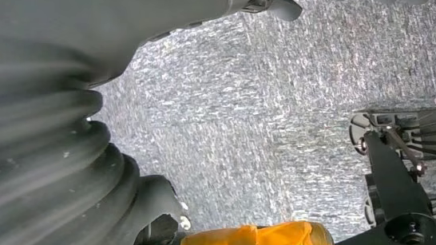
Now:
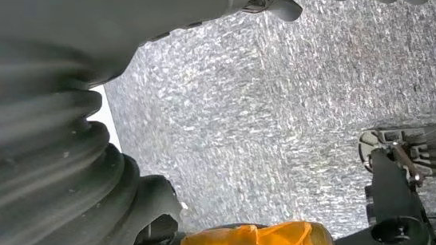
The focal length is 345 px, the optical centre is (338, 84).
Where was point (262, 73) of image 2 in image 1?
[248, 48]
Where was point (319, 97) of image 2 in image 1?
[308, 77]
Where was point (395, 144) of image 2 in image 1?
[389, 128]
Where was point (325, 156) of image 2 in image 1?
[313, 135]
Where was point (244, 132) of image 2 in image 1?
[228, 108]
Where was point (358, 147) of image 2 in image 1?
[348, 128]
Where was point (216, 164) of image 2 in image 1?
[197, 140]
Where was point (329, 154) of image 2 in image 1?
[317, 134]
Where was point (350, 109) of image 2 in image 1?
[341, 90]
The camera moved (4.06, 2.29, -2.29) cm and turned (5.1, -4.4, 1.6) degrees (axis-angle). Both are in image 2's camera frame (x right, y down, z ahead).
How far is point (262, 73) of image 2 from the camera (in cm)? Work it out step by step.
Match in image 1: (248, 48)
Lens distortion: small
Corrected for the turn = (248, 48) rotated by (-5.1, 4.4, -1.6) degrees = (276, 81)
Disparity in x = 276 − 262 = 14 px
Pixels from centre = 276 − 338 = -62 px
Depth = (focal length × move right − pixels from centre × move ahead) / disparity = (345 × 4.06 − (-62) × (-2.29)) / 14 = (1400.7 − 141.98) / 14 = 1258.72 / 14 = 89.9 cm
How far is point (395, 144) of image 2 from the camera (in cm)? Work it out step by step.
Match in image 1: (389, 128)
Lens distortion: small
Corrected for the turn = (389, 128) rotated by (-5.1, 4.4, -1.6) degrees = (419, 159)
Disparity in x = 419 − 395 = 24 px
Pixels from centre = 419 − 338 = 81 px
Depth = (focal length × move right − pixels from centre × move ahead) / disparity = (345 × 4.06 − 81 × (-2.29)) / 24 = (1400.7 − (-185.49)) / 24 = 1586.19 / 24 = 66.1 cm
